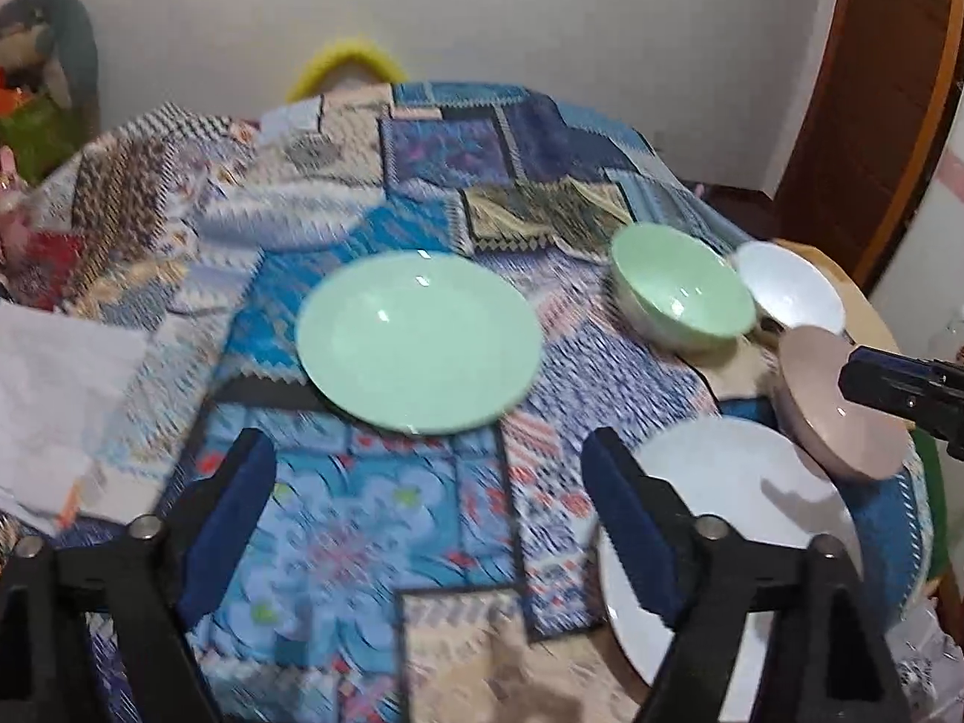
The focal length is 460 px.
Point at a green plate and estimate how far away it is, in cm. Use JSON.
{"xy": [418, 341], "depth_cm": 34.0}
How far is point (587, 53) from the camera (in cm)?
137.0
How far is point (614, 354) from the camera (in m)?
0.32
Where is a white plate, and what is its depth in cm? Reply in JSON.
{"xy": [740, 471], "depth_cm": 22.9}
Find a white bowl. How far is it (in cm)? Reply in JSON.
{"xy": [785, 284], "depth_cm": 38.9}
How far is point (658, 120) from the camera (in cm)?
159.8
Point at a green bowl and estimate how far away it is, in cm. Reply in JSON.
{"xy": [682, 294], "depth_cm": 38.1}
